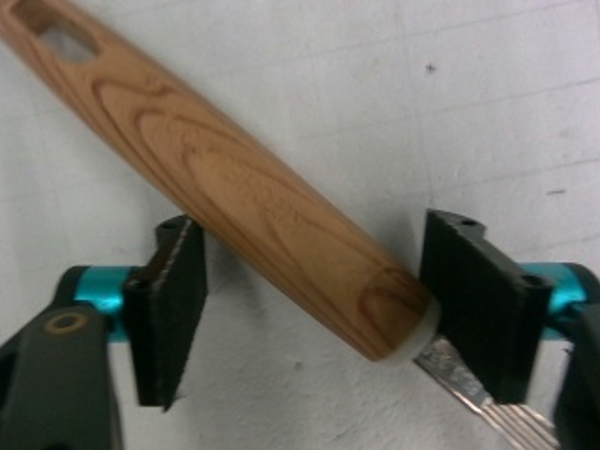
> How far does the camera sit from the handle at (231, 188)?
About 9.1 cm
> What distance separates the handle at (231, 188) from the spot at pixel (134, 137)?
About 2.6 cm
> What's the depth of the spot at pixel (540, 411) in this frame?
About 9.7 cm
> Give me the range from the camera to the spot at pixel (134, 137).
About 9.2 cm
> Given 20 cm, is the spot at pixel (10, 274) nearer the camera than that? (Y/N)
Y
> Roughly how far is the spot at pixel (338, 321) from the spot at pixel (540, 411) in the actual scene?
About 5.1 cm
